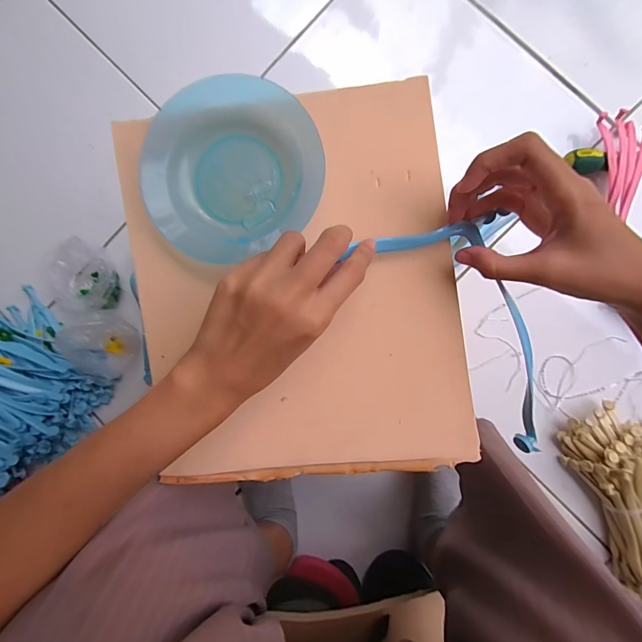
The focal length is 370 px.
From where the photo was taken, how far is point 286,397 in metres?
0.285

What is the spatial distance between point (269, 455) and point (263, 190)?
204mm

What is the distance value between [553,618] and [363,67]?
22.66 inches

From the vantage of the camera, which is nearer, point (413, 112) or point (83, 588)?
point (83, 588)

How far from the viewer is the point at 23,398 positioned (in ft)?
1.541

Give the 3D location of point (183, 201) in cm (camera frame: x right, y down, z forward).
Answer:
(-10.4, -9.0, 26.4)

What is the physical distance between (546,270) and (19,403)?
23.45 inches

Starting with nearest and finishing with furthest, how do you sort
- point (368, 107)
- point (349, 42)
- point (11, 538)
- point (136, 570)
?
point (11, 538), point (136, 570), point (368, 107), point (349, 42)

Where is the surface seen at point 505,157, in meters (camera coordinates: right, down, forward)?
(0.101, -0.091, 0.205)

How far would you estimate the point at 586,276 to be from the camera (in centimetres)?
21.6

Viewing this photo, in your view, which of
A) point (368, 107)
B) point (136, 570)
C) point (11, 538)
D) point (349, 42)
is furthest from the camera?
point (349, 42)

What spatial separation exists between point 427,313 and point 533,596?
176mm

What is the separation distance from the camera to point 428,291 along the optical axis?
0.273 metres

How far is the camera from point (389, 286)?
0.277 m

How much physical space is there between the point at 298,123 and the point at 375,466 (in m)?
0.253

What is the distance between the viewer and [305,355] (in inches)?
11.09

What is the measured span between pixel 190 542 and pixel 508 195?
336mm

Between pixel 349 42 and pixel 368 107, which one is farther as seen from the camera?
pixel 349 42

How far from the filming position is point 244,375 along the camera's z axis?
8.53 inches

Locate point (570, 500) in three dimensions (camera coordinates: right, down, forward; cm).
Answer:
(32.9, 23.6, 53.0)

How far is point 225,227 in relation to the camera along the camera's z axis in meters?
0.271

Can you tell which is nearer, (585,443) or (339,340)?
(339,340)

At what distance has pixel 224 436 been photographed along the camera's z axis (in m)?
0.285
